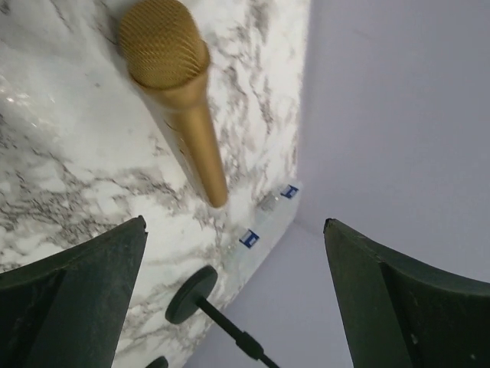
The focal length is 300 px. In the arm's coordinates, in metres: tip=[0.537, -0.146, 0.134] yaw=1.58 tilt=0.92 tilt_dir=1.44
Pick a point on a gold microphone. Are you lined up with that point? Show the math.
Gold microphone: pixel (165, 51)
Where the gripper would land if lowered straight down: (93, 125)
Gap right in the image ≈ 0.037 m
Gap up in the image ≈ 0.047 m
Image right, in the arm's axes = (cos(yaw), sin(yaw)) = (cos(1.58), sin(1.58)) = (-0.009, 1.000)
Image up, in the arm's axes = (-sin(yaw), cos(yaw)) = (-1.000, -0.009)
Move = gap right × image right + gap up × image up = 0.037 × (-0.009, 1.000) + 0.047 × (-1.000, -0.009) = (-0.047, 0.037) m
Goal = tip + move = (0.537, -0.146) + (-0.047, 0.037) = (0.490, -0.109) m
Length of the move = √((-0.047)² + 0.037²) = 0.060 m
Lined up (within 0.02 m)? 0.060 ≥ 0.02, so no
